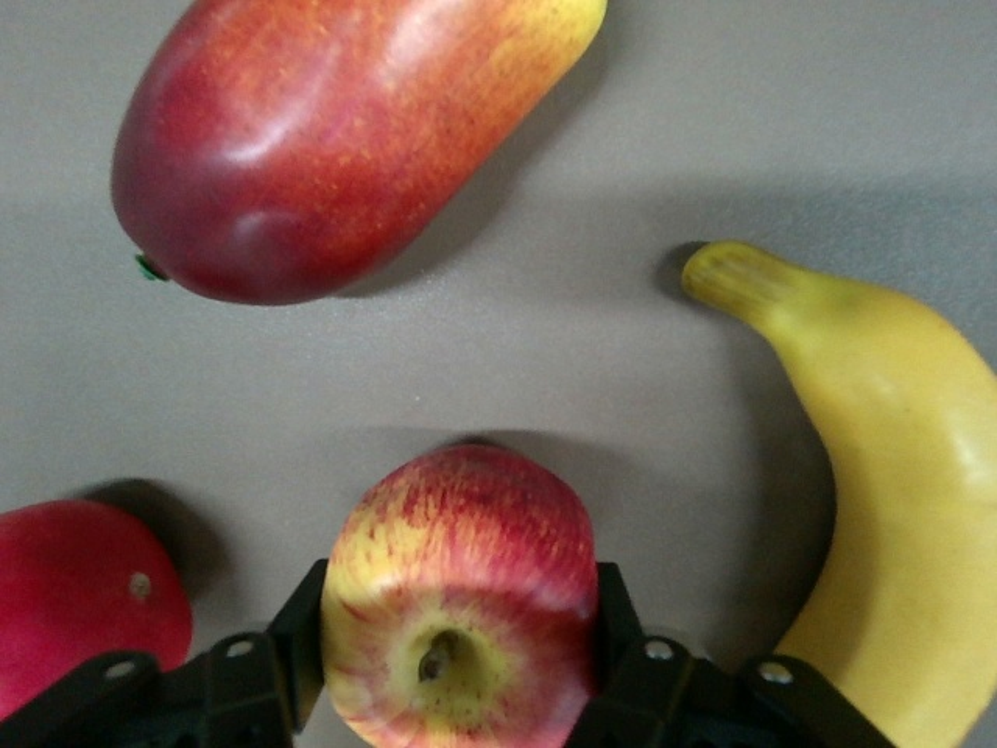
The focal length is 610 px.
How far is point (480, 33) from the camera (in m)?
0.115
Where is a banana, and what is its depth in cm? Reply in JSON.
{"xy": [894, 624], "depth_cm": 13.8}
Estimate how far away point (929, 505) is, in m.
0.130
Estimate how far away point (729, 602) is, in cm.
18.1
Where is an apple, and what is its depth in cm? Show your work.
Pixel: (461, 591)
Edge pixels: (323, 596), (597, 596)
Span in pixels = 597 - 323 = 274 px
Actual span ≈ 6.0 cm
Depth = focal length × actual span / span in pixels = 610 × 6.0 / 274 = 13.4 cm
